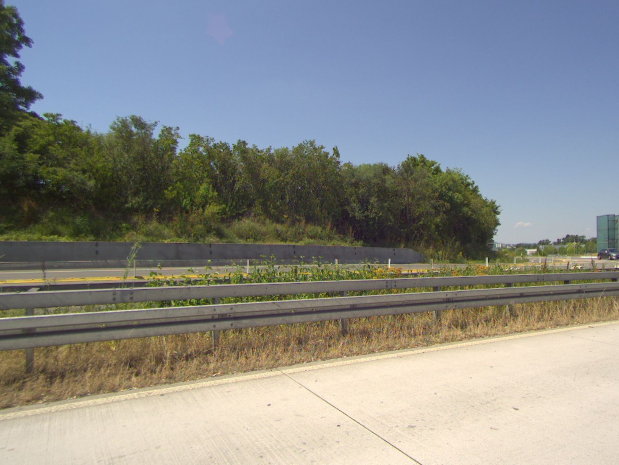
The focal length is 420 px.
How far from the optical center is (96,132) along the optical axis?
73.1 feet

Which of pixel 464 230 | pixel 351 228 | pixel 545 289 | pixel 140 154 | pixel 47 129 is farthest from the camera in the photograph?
pixel 464 230

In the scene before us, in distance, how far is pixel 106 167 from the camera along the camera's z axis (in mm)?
21247

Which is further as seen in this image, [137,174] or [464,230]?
[464,230]

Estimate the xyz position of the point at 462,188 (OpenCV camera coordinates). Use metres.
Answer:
(16.20, -4.46, 43.70)

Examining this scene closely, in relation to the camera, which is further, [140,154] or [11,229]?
[140,154]

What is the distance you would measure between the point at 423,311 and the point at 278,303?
3474mm

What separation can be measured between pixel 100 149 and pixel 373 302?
18.0m

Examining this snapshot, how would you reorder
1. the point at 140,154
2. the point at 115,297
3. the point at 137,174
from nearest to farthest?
the point at 115,297 < the point at 137,174 < the point at 140,154

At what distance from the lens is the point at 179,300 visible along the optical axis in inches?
237

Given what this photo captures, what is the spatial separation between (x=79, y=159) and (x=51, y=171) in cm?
167

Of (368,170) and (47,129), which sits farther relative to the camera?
(368,170)

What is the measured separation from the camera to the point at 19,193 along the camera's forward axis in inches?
759

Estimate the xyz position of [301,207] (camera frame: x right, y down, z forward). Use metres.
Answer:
(-0.52, -1.60, 28.08)

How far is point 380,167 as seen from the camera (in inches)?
1423

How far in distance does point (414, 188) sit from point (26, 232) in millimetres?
27065

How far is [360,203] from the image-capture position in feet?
95.0

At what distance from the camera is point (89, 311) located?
586cm

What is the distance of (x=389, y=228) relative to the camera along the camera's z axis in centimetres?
3426

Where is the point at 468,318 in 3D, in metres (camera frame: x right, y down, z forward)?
(2.82, 1.46, 7.28)

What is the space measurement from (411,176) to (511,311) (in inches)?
1024

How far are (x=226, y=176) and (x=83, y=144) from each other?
27.2 feet

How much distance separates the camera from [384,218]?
35.2 metres
